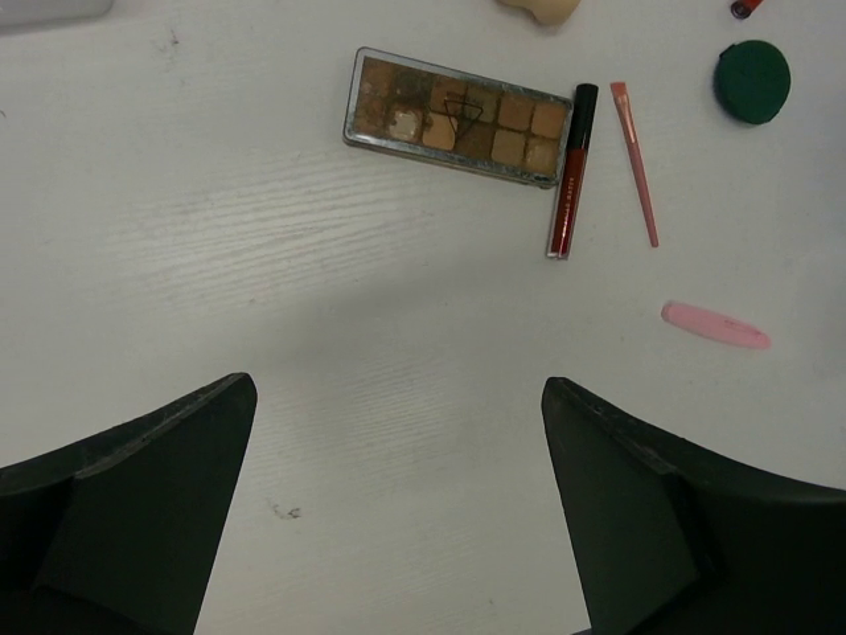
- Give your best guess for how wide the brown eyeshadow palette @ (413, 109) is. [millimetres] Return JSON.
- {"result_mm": 53}
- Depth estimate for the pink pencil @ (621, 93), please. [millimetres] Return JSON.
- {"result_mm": 313}
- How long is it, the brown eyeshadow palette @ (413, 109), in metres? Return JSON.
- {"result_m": 0.127}
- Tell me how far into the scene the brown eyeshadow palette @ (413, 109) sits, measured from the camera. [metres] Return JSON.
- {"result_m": 0.290}
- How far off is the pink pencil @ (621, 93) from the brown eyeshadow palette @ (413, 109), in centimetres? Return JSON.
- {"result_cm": 13.1}
